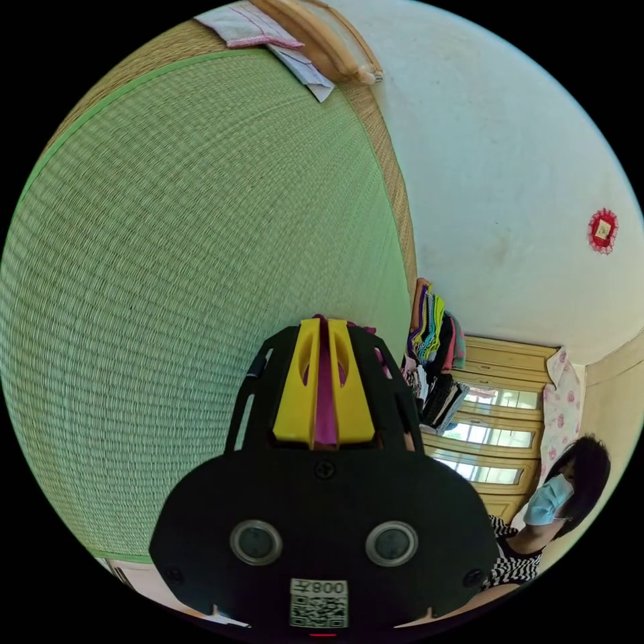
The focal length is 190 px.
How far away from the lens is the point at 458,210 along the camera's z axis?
0.70m

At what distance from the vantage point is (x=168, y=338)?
0.11 metres

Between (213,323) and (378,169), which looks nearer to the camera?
(213,323)

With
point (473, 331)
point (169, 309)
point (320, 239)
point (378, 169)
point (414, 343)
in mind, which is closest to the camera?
point (169, 309)

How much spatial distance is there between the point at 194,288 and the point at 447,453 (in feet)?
8.07

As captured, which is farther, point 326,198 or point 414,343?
point 414,343

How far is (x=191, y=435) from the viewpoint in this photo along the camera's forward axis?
0.13 meters

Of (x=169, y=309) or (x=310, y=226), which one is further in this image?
(x=310, y=226)

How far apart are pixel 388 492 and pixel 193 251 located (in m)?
0.18

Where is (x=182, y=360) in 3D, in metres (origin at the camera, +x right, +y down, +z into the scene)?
(-0.114, 0.025, 0.122)

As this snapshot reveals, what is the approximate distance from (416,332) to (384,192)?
991 millimetres

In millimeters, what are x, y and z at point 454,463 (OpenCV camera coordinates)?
(1418, 1480, 1444)

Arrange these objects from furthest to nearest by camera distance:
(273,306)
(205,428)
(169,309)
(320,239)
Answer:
1. (320,239)
2. (273,306)
3. (205,428)
4. (169,309)

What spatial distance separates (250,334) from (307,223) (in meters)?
0.16

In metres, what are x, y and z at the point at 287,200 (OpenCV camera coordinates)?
(-0.046, -0.152, 0.191)

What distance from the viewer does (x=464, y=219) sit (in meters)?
0.73

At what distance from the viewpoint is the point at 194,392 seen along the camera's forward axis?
0.435ft

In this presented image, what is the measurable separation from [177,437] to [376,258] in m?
0.53

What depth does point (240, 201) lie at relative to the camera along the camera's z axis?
0.14 meters

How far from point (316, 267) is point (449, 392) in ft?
5.87

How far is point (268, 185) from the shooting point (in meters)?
0.16

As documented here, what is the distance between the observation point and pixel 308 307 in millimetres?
257

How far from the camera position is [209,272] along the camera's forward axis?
13.5 cm
